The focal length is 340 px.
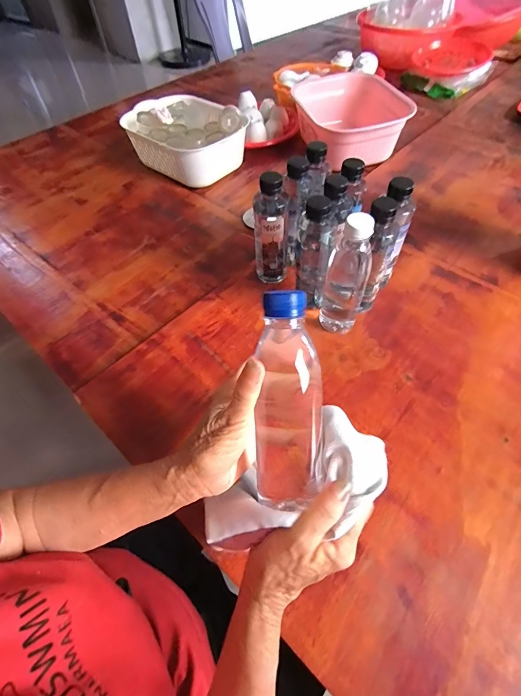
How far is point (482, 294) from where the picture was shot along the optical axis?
1.858ft

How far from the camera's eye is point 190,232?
0.73 metres

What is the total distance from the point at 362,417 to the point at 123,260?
532 millimetres

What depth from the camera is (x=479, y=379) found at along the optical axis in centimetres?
47.7

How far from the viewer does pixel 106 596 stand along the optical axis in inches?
11.23

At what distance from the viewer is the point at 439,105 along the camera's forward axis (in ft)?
3.33

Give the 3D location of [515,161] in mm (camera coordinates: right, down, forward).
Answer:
(602, -441, 805)

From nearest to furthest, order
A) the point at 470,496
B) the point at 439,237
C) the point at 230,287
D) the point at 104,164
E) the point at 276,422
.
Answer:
1. the point at 276,422
2. the point at 470,496
3. the point at 230,287
4. the point at 439,237
5. the point at 104,164

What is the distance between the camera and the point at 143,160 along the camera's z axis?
835 millimetres

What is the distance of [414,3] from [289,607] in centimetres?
169.4

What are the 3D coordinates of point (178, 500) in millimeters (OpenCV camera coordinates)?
(-65, 122, 273)

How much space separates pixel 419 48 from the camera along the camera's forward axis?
1103mm

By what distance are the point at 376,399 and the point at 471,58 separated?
3.898 feet

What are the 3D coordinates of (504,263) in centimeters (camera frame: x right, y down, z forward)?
(43.3, -15.0, 60.6)

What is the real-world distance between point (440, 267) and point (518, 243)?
173 millimetres

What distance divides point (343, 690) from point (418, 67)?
1.49 metres

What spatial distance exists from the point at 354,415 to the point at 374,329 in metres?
0.15

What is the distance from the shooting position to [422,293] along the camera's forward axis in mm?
575

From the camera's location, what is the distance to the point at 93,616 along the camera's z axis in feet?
0.86

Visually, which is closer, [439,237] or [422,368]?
[422,368]

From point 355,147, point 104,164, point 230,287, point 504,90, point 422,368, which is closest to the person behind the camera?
point 422,368

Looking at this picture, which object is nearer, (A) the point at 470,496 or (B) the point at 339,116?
(A) the point at 470,496

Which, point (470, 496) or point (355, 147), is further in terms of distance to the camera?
point (355, 147)
